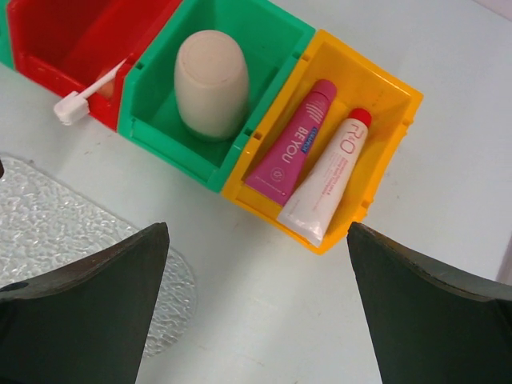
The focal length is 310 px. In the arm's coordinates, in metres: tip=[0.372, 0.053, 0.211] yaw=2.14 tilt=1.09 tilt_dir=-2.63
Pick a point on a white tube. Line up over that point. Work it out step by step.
White tube: at (308, 212)
Spot straight below the gripper: (240, 244)
Error right in the image ~ 0.062 m
Error up in the image ~ 0.028 m
Image right, in the arm's axes = (cos(yaw), sin(yaw)) = (cos(2.14), sin(2.14)) = (-0.539, 0.842)
Image up, in the arm's axes = (-sin(yaw), cos(yaw)) = (-0.842, -0.539)
Move = error right * image right + error up * image up = 0.062 * (-0.539, 0.842) + 0.028 * (-0.842, -0.539) = (-0.057, 0.037) m
Target = tip + move = (0.372, 0.053) + (-0.057, 0.037) = (0.315, 0.090) m
Distance to move = sqrt((-0.057)**2 + 0.037**2) = 0.068 m
Lined up before the move (within 0.02 m)? 0.068 >= 0.02, so no
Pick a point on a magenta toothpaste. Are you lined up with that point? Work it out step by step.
Magenta toothpaste: at (274, 176)
Spot straight below the gripper: (240, 244)
Error right in the image ~ 0.031 m
Error up in the image ~ 0.063 m
Image right, in the arm's axes = (cos(yaw), sin(yaw)) = (cos(2.14), sin(2.14)) = (-0.539, 0.842)
Image up, in the arm's axes = (-sin(yaw), cos(yaw)) = (-0.842, -0.539)
Move = error right * image right + error up * image up = 0.031 * (-0.539, 0.842) + 0.063 * (-0.842, -0.539) = (-0.070, -0.008) m
Target = tip + move = (0.372, 0.053) + (-0.070, -0.008) = (0.302, 0.045) m
Distance to move = sqrt((-0.070)**2 + (-0.008)**2) = 0.070 m
Lined up (within 0.02 m)? 0.070 >= 0.02, so no
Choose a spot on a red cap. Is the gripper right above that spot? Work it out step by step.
Red cap: at (358, 114)
Spot straight below the gripper: (240, 244)
Error right in the image ~ 0.126 m
Error up in the image ~ 0.139 m
Image right, in the arm's axes = (cos(yaw), sin(yaw)) = (cos(2.14), sin(2.14)) = (-0.539, 0.842)
Image up, in the arm's axes = (-sin(yaw), cos(yaw)) = (-0.842, -0.539)
Move = error right * image right + error up * image up = 0.126 * (-0.539, 0.842) + 0.139 * (-0.842, -0.539) = (-0.185, 0.031) m
Target = tip + move = (0.372, 0.053) + (-0.185, 0.031) = (0.187, 0.084) m
Distance to move = sqrt((-0.185)**2 + 0.031**2) = 0.188 m
Lined up (within 0.02 m)? 0.188 >= 0.02, so no
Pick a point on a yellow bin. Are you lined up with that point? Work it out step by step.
Yellow bin: at (366, 87)
Spot straight below the gripper: (240, 244)
Error right in the image ~ 0.125 m
Error up in the image ~ 0.155 m
Image right, in the arm's axes = (cos(yaw), sin(yaw)) = (cos(2.14), sin(2.14)) = (-0.539, 0.842)
Image up, in the arm's axes = (-sin(yaw), cos(yaw)) = (-0.842, -0.539)
Move = error right * image right + error up * image up = 0.125 * (-0.539, 0.842) + 0.155 * (-0.842, -0.539) = (-0.198, 0.022) m
Target = tip + move = (0.372, 0.053) + (-0.198, 0.022) = (0.174, 0.075) m
Distance to move = sqrt((-0.198)**2 + 0.022**2) = 0.199 m
Lined up (within 0.02 m)? 0.199 >= 0.02, so no
